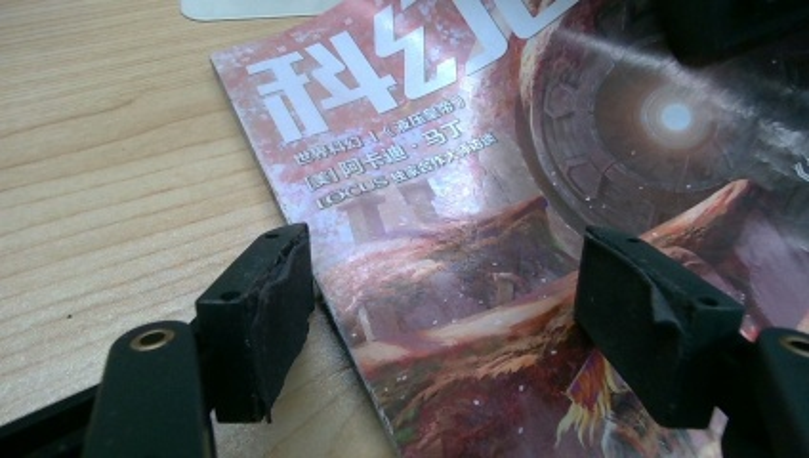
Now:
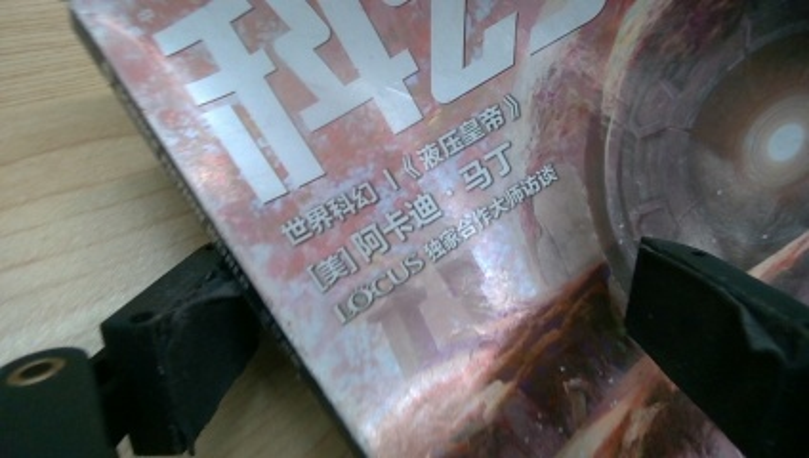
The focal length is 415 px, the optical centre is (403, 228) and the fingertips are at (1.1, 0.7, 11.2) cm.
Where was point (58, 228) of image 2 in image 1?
[186, 168]
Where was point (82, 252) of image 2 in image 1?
[201, 185]
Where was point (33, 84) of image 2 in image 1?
[180, 76]
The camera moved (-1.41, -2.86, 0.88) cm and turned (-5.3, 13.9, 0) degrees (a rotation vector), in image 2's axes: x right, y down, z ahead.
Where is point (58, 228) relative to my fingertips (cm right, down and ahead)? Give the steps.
Match in image 1: (186, 168)
Lens distortion: small
Corrected for the turn = (186, 168) rotated by (5.3, -13.9, 0) degrees = (29, 113)
Shift in y = 113 - 228 = -115 px
Pixels from centre = 113 - 228 = -115 px
Depth = (focal length · move down - pixels from centre · move ahead) / shift = (415 · (-2.86) - (-115) · 0.88) / (-115) = (-1186.9 - (-101.2)) / (-115) = -1085.7 / (-115) = 9.4 cm
Right of the camera = (x - centre x) · depth / focal length = (58 - 403) · 9.4 / 415 = -7.8 cm
Down from the camera = (y - centre y) · depth / focal length = (228 - 228) · 9.4 / 415 = 0.0 cm
From the fingertips = (right, down, depth) - fingertips = (-7.8, 0.0, 9.4) - (1.1, 0.7, 11.2) = (-8.9, -0.7, -1.8) cm
Is that point where the fingertips would close? no
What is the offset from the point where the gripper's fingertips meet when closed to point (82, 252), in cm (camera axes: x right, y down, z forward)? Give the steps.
Match in image 1: (201, 185)
Lens distortion: small
Corrected for the turn = (201, 185) rotated by (5.3, -13.9, 0) degrees = (52, 135)
Shift in y = 135 - 252 = -117 px
Pixels from centre = 135 - 228 = -93 px
Depth = (focal length · move down - pixels from centre · move ahead) / shift = (415 · (-2.86) - (-93) · 0.88) / (-117) = (-1186.9 - (-81.84)) / (-117) = -1105.06 / (-117) = 9.4 cm
Right of the camera = (x - centre x) · depth / focal length = (82 - 403) · 9.4 / 415 = -7.3 cm
Down from the camera = (y - centre y) · depth / focal length = (252 - 228) · 9.4 / 415 = 0.5 cm
From the fingertips = (right, down, depth) - fingertips = (-7.3, 0.5, 9.4) - (1.1, 0.7, 11.2) = (-8.4, -0.2, -1.8) cm
Is that point where the fingertips would close? no
